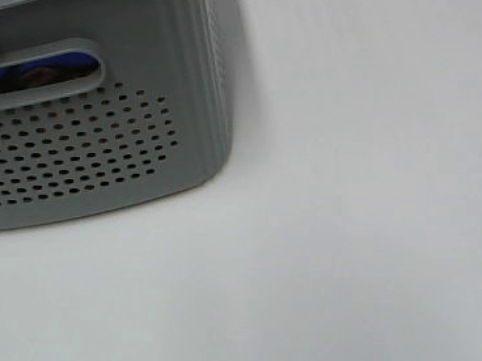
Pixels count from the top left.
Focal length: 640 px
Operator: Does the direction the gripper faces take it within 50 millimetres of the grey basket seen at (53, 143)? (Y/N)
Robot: N.
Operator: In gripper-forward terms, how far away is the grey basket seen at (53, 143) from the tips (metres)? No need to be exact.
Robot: Something like 0.27 metres.
